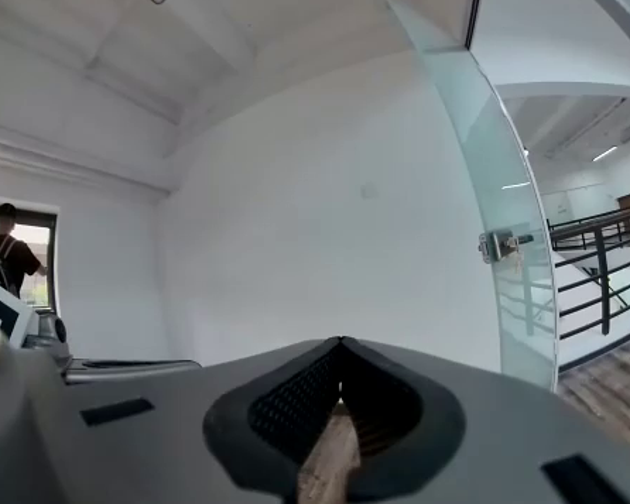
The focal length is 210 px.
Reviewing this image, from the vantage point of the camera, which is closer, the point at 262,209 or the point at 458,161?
the point at 458,161

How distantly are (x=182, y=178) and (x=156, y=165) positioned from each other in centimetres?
45.9

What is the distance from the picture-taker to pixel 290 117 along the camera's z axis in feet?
4.63

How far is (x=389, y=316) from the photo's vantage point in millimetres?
1158

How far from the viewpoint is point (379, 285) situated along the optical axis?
1180 mm

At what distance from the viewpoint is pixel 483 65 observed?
87.3 cm

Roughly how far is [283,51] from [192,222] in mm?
1795

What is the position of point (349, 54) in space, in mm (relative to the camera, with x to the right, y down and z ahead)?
(222, -1513, 1232)

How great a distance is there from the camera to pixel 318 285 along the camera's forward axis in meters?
1.32

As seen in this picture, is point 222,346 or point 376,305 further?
point 222,346

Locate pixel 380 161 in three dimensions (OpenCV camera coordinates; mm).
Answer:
(387, -542, 1166)

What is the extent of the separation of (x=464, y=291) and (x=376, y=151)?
3.170 ft

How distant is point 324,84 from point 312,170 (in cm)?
70.9

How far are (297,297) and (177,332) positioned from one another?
4.789 ft

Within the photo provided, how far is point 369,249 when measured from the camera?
3.938ft

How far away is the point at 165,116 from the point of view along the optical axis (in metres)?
1.98

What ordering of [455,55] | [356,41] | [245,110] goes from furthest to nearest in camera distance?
[245,110]
[356,41]
[455,55]

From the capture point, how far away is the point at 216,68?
176.0cm

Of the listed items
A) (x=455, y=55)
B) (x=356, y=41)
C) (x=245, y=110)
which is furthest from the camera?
(x=245, y=110)

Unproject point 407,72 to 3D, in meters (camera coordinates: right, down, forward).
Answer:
(0.601, -1.220, 1.074)

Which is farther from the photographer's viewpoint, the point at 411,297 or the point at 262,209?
the point at 262,209

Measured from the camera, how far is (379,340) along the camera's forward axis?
118.1cm

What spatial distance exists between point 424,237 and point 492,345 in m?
0.75
